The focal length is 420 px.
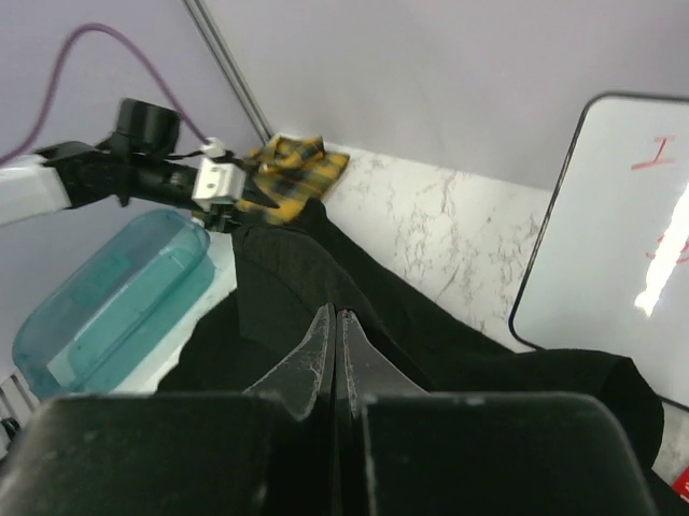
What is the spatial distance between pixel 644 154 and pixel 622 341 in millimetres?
199

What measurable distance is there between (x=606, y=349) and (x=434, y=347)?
191 millimetres

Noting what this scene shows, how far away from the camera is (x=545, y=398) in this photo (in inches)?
1.34

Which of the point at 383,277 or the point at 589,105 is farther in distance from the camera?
the point at 383,277

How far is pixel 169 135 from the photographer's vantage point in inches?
20.58

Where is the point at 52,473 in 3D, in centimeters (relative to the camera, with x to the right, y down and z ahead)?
(-2.1, 1.6, 3.0)

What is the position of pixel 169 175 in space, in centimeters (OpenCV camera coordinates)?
(-21.9, -10.5, 53.0)

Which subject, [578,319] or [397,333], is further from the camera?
[397,333]

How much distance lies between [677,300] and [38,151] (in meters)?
0.698

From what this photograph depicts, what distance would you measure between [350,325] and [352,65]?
68.4 cm

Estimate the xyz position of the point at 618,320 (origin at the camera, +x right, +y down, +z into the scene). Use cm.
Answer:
(29.4, 6.6, 44.4)

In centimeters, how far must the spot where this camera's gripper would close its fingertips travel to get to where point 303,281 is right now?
5.0

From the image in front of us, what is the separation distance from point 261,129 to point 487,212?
0.612 metres

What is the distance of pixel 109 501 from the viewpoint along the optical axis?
1.16 inches

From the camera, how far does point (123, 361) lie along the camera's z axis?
698 mm

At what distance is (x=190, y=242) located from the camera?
2.680 ft

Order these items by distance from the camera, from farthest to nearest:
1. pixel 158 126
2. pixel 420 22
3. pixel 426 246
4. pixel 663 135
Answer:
1. pixel 426 246
2. pixel 420 22
3. pixel 158 126
4. pixel 663 135

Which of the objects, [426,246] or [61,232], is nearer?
[426,246]

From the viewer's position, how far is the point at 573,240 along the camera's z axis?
0.471 m

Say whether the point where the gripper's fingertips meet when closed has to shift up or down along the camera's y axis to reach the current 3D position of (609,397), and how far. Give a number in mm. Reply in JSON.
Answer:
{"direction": "down", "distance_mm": 106}

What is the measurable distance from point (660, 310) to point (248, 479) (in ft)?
1.694

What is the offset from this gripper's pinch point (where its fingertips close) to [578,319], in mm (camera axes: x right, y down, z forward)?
(265, 47, 316)

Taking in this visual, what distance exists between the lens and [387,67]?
67.1cm

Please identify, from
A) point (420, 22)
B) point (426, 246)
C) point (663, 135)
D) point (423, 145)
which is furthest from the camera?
point (423, 145)

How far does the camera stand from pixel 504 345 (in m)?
0.536

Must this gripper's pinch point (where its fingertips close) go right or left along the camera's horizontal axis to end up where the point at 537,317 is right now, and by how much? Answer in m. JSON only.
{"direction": "right", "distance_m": 0.229}

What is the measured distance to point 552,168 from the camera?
62.8 cm
